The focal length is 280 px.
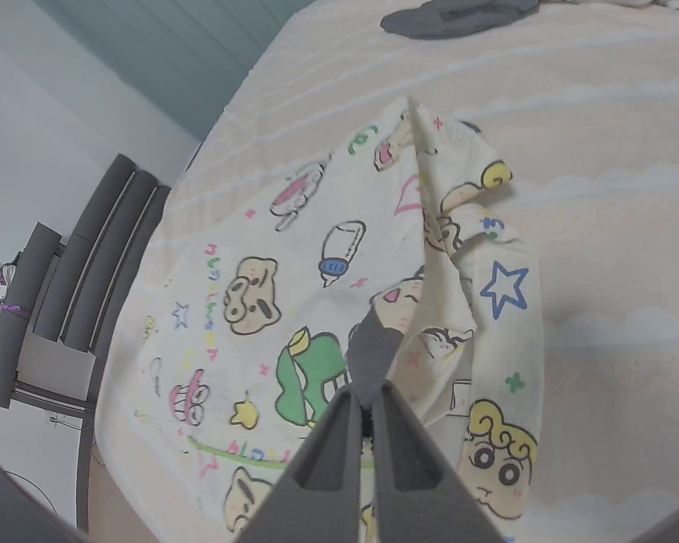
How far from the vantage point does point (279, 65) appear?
20.25 inches

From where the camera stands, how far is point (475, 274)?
0.429 ft

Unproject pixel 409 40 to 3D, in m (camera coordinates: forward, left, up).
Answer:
(0.262, -0.083, 0.281)

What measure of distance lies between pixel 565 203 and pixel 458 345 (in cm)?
9.6

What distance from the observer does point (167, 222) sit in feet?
1.496

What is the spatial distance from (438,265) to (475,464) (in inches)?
3.37

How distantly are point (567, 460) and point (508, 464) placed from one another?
0.081 feet

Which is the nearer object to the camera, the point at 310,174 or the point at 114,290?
the point at 310,174

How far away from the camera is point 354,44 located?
1.115ft

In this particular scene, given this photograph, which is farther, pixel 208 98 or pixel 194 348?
pixel 208 98

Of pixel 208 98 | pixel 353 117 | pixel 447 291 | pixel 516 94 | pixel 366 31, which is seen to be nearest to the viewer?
pixel 447 291

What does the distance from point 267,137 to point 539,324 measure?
1.214 feet

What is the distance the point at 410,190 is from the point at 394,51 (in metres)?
0.280

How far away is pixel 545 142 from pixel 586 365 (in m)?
0.128

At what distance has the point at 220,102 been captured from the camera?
5.272ft

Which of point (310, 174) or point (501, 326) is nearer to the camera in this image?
point (501, 326)

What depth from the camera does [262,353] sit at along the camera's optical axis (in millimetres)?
145

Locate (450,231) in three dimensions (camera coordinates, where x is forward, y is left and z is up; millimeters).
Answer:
(125, -53, 18)

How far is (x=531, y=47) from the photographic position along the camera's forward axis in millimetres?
157

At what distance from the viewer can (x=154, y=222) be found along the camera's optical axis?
161.4 centimetres

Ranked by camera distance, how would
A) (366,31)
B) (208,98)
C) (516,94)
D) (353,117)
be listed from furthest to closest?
(208,98) → (366,31) → (353,117) → (516,94)

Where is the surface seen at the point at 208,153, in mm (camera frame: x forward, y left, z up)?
(488, 261, 225)

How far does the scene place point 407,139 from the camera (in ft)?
0.422
